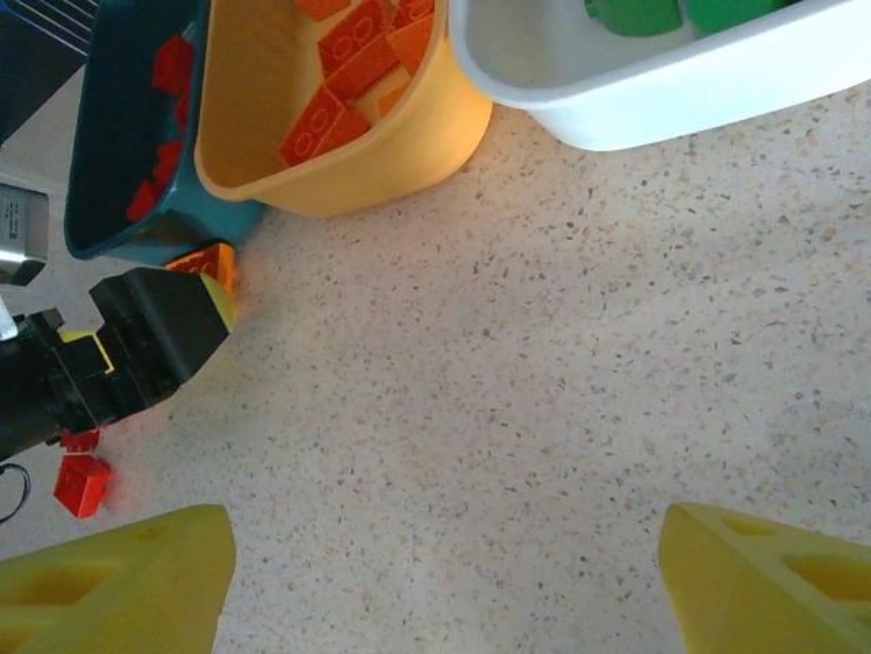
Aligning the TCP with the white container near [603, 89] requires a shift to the right.
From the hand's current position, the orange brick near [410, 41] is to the left.
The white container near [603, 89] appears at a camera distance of 6.2 inches.
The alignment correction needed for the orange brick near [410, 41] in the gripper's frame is 0.6 inches to the left and 3.3 inches up.
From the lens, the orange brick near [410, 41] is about 9.8 inches away.
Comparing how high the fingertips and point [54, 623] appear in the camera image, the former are higher.
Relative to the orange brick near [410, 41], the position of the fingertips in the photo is lower.
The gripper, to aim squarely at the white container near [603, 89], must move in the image up.
